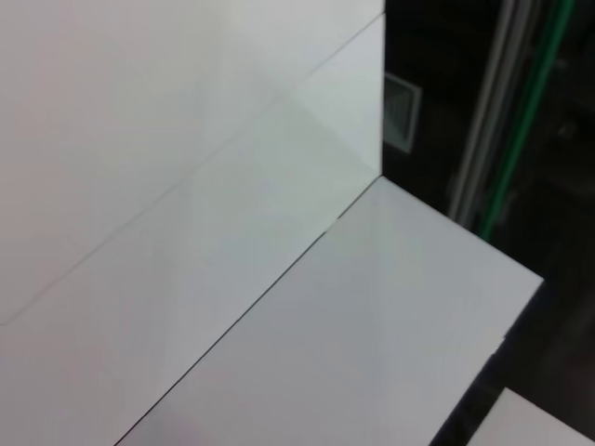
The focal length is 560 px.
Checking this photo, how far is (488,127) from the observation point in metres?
2.525

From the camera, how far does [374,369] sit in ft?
3.333

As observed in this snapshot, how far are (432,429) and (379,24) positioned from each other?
2.274 feet

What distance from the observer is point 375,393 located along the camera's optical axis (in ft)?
3.261

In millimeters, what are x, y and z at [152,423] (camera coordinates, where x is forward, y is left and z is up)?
(946, 231, -327)

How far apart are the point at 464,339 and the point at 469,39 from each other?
198.3cm

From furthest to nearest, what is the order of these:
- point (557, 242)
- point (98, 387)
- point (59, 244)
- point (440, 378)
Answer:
point (557, 242) → point (440, 378) → point (98, 387) → point (59, 244)

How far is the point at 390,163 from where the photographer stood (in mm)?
3619

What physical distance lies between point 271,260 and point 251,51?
422mm

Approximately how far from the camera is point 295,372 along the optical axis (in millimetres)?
1006

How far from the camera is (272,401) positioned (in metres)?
0.978

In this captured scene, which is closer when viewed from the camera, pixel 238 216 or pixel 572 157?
pixel 238 216

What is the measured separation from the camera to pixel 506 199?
3.038 metres

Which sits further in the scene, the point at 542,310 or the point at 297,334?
the point at 542,310

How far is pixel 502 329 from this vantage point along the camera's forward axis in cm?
106.6

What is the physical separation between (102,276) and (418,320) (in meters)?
0.603

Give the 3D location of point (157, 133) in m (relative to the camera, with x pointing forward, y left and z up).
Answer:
(0.671, 0.158, 0.110)

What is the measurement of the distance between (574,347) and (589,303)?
65.7cm

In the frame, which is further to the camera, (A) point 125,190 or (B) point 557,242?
(B) point 557,242

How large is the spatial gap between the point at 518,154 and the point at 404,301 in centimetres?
187.7

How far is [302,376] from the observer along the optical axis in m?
1.003

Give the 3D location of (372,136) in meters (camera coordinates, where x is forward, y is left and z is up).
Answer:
(1.125, -0.161, 0.179)

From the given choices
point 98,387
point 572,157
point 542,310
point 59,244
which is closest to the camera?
point 59,244
